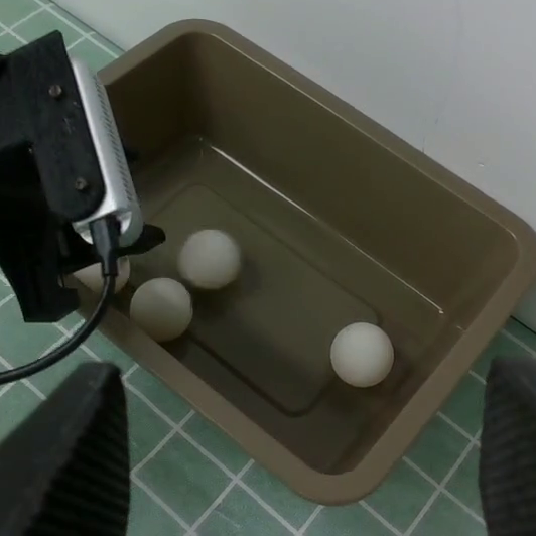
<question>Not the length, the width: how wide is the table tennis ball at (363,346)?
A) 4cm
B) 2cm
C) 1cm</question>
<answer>A) 4cm</answer>
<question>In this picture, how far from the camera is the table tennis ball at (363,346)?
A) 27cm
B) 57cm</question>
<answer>B) 57cm</answer>
